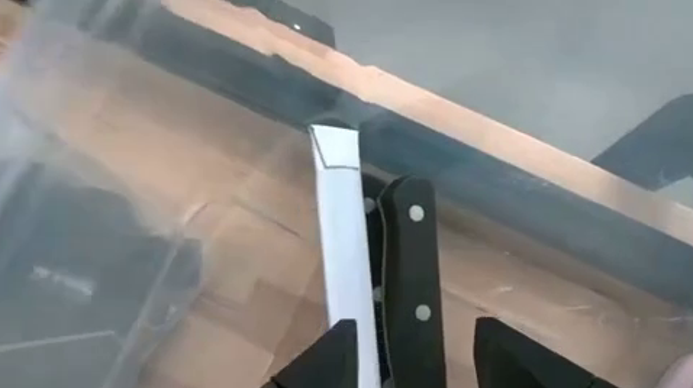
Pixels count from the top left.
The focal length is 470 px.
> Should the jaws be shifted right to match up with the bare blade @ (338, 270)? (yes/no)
no
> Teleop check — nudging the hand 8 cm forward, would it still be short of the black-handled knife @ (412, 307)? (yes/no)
no
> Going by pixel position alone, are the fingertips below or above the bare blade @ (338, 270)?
below
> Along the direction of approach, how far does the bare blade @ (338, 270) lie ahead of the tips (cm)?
4.4 cm
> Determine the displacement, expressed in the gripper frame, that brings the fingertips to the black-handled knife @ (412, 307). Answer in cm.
right: 0.2 cm, then down: 2.3 cm, then forward: 5.8 cm
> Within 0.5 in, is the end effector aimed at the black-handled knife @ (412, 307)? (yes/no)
no
